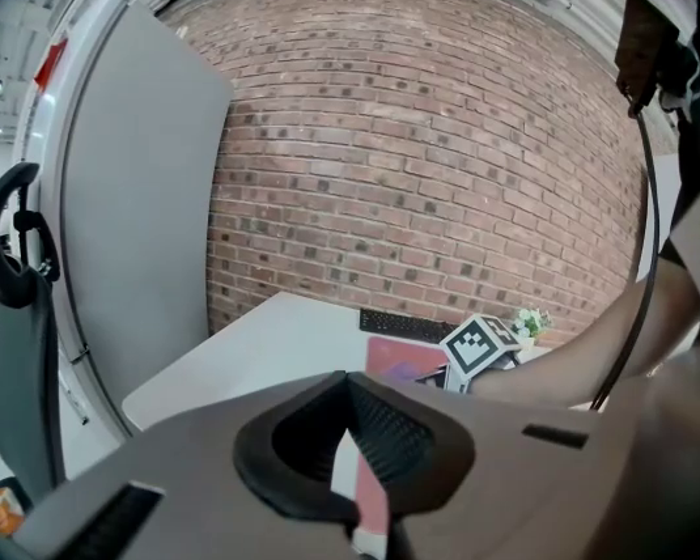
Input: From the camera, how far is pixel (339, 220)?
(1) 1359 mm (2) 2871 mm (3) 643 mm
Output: (3) 643 mm
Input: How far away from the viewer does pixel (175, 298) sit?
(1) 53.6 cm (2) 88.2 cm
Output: (1) 53.6 cm
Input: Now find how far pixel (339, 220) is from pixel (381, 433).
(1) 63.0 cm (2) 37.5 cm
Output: (1) 63.0 cm
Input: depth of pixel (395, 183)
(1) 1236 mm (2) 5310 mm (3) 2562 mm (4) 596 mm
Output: (4) 596 mm
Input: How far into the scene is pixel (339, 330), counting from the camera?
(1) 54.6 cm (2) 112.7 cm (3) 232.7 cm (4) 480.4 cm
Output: (1) 54.6 cm
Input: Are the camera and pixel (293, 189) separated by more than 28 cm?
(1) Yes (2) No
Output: (1) Yes
